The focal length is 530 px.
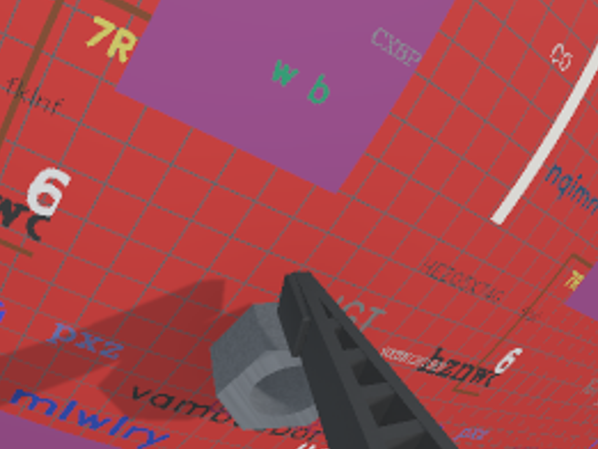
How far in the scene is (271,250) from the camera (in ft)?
0.413

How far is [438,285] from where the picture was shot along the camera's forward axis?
14.9 centimetres

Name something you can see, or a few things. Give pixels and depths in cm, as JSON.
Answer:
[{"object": "nut", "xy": [253, 360], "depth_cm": 12.2}]

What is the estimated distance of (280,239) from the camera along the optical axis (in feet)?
0.409

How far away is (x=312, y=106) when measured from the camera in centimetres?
10.8

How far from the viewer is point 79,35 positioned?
0.087m

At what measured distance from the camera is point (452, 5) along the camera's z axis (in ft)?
0.344

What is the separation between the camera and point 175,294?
12.6 cm
